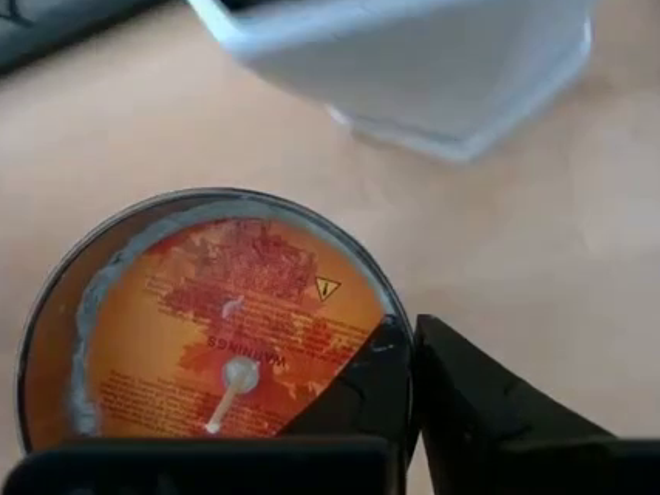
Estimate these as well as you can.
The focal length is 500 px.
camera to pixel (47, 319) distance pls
124 millimetres or so.
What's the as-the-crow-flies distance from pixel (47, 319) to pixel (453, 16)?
The distance is about 121 millimetres.
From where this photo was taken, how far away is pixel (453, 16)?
Pixel (453, 16) sits about 114 millimetres away.
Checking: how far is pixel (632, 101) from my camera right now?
I'd estimate 214 millimetres.
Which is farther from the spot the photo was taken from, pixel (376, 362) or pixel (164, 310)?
Pixel (164, 310) is deeper.
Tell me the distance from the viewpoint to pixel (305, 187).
277 millimetres from the camera.
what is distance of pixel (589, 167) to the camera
Approximately 219 millimetres.
